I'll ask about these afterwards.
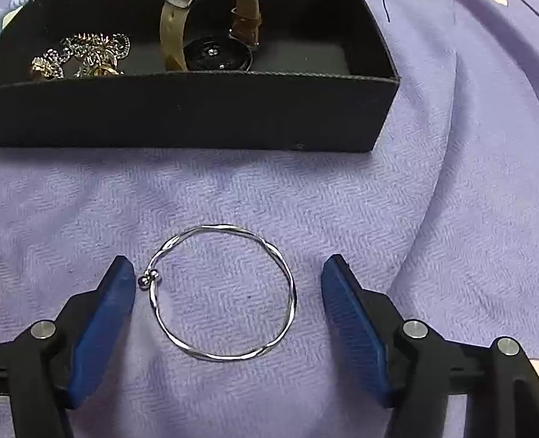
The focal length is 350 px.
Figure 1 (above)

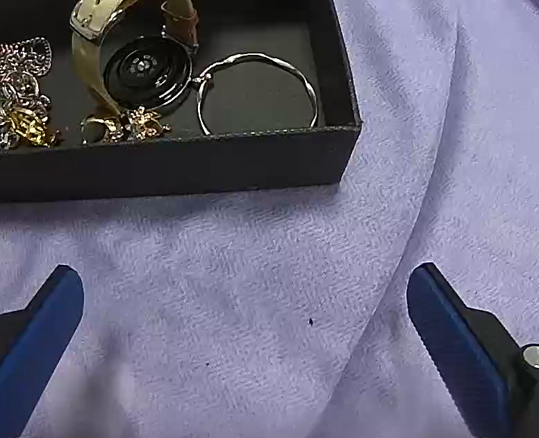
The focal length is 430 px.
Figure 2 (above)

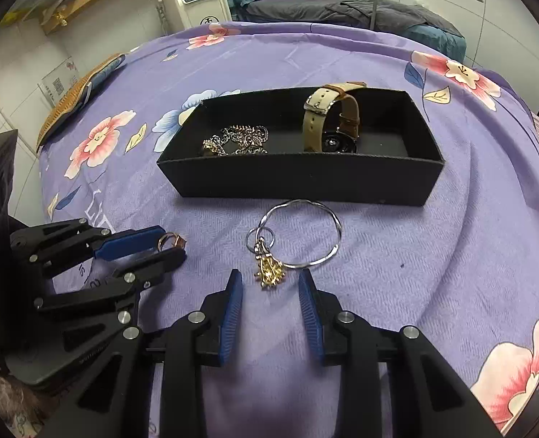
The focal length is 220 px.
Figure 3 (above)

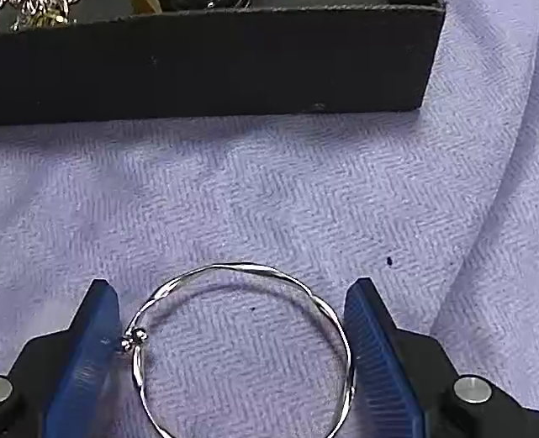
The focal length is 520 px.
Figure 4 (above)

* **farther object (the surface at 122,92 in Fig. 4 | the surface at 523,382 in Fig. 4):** the surface at 122,92 in Fig. 4
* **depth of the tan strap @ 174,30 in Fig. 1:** 0.127 meters
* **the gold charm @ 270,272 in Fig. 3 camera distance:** 0.128 meters
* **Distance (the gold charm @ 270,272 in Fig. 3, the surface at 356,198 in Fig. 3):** 0.073 meters
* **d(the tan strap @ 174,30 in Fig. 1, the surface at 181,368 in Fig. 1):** 0.132 meters
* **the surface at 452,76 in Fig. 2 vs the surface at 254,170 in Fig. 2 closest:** the surface at 254,170 in Fig. 2
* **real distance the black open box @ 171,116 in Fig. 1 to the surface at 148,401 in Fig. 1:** 0.106 meters
